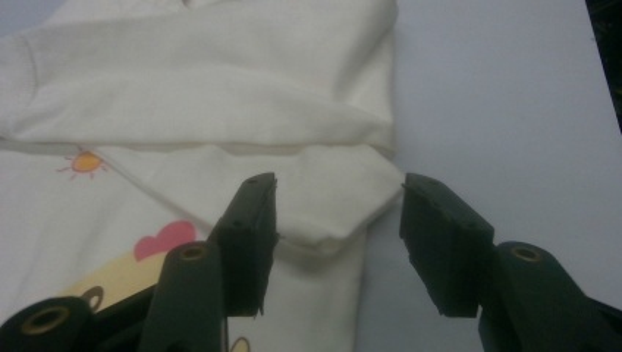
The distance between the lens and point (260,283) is 0.07 m.
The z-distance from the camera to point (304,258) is 0.13 m.
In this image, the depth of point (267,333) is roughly 0.12 m.
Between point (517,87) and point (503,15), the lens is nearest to point (517,87).
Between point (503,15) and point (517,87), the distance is 0.07 m.
